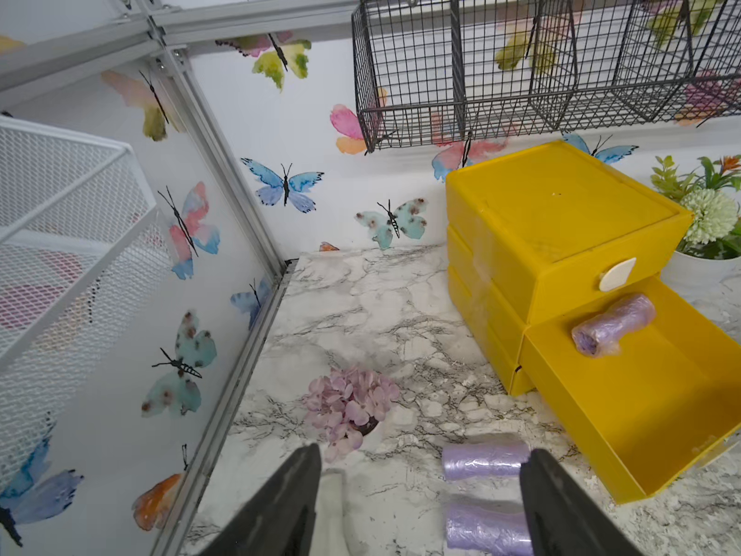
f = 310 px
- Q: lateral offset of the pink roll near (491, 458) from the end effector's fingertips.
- 85 millimeters to the right
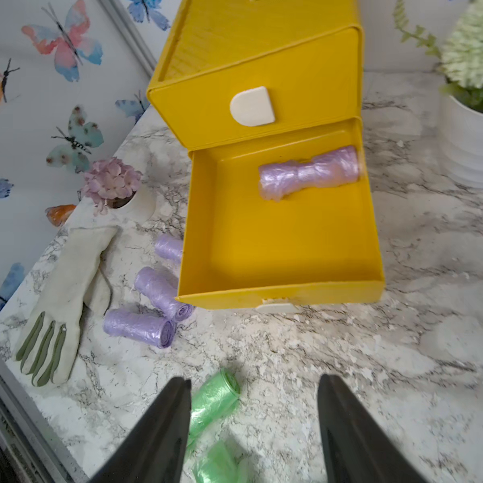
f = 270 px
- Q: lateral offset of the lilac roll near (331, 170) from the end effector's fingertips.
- 86 millimeters to the right
